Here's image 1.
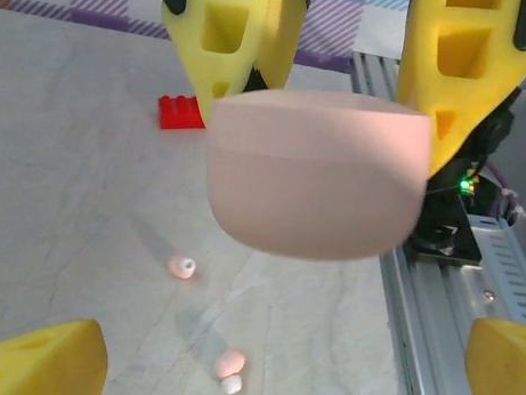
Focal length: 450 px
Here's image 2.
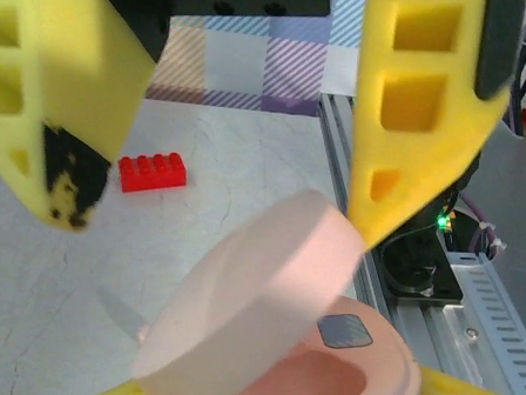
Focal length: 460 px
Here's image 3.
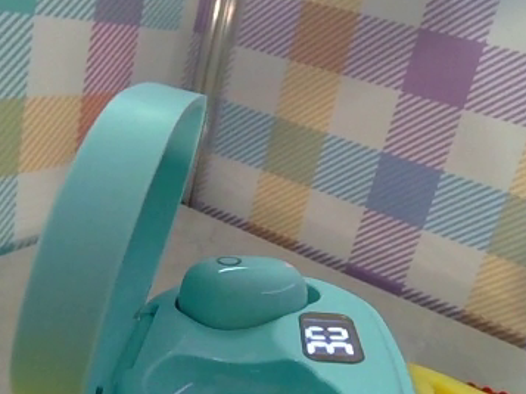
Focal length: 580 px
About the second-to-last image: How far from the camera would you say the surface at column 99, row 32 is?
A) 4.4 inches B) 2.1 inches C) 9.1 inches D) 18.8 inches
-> A)
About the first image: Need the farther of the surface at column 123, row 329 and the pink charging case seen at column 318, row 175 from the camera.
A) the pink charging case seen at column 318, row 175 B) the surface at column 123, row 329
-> B)
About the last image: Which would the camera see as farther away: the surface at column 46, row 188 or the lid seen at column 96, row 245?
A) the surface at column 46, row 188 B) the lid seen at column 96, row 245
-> A)
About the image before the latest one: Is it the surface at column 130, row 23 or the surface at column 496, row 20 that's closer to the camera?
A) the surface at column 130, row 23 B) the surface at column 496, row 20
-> B)
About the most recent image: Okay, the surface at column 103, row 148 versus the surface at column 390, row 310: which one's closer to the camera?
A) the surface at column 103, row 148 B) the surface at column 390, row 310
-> A)
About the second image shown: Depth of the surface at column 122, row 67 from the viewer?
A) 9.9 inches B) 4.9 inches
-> B)
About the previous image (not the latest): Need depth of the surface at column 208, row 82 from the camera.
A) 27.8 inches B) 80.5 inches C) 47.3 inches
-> A)
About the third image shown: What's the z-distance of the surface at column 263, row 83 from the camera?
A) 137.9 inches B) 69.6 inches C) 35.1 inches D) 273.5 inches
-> C)
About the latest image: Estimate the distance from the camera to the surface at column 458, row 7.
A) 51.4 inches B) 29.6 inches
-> B)
